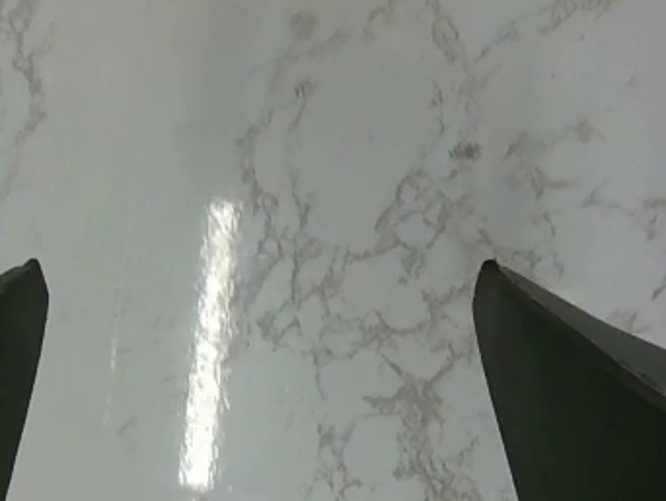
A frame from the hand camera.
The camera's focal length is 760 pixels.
quick check: the spot at pixel 287,266 or the spot at pixel 530,394 closer to cam? Answer: The spot at pixel 530,394.
What is the depth value of the spot at pixel 450,357? Answer: Roughly 346 mm.
Estimate the distance from the camera to the spot at pixel 419,429. Answer: Roughly 349 mm.
